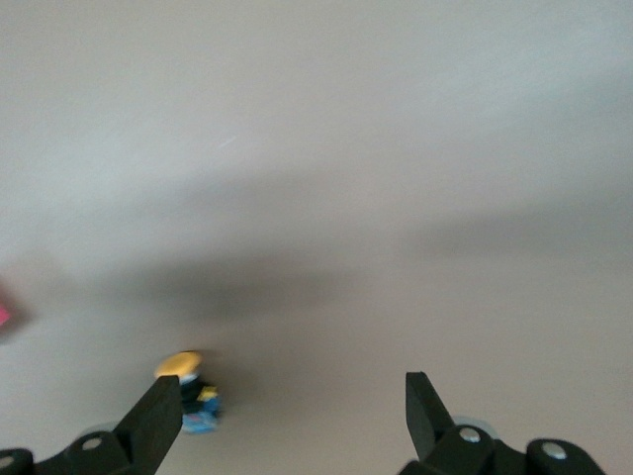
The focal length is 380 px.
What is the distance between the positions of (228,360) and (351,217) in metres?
0.20

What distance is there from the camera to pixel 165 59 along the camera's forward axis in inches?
12.60

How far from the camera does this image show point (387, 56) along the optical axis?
302 mm

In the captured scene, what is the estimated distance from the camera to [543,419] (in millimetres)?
370

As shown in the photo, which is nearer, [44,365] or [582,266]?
[582,266]

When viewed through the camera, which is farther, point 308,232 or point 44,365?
point 44,365

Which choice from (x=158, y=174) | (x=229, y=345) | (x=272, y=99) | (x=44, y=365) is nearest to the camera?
(x=272, y=99)

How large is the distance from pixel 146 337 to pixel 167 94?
0.791ft

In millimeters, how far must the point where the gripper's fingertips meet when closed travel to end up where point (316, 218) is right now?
196

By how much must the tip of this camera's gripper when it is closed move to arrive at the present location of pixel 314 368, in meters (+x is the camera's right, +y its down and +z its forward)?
(0.006, 0.071, 0.222)

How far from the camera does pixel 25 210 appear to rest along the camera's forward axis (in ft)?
1.21

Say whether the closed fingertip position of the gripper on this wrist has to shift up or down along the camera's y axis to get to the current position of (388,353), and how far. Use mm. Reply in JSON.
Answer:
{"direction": "down", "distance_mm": 52}

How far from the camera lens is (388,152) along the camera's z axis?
32.2 centimetres

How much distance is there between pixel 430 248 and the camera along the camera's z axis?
33.9 cm

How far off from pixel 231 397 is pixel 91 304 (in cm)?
17.4

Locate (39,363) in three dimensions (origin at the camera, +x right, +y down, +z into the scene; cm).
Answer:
(-30.6, 13.6, 41.5)

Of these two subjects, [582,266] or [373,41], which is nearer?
[373,41]

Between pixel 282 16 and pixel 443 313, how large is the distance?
0.29 m

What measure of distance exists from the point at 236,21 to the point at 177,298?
256 mm

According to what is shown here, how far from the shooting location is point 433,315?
1.166 ft

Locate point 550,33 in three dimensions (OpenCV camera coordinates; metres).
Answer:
(0.174, -0.155, 0.284)

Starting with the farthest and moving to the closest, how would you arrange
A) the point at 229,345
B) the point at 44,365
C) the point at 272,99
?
the point at 44,365 > the point at 229,345 > the point at 272,99

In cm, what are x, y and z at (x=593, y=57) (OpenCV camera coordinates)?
(20.7, -13.6, 28.5)

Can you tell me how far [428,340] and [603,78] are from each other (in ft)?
0.84

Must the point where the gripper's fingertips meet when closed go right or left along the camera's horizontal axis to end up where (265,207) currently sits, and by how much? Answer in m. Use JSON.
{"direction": "left", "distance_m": 0.037}

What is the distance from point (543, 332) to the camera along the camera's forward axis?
1.138 ft

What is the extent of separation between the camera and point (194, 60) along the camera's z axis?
31.8 cm
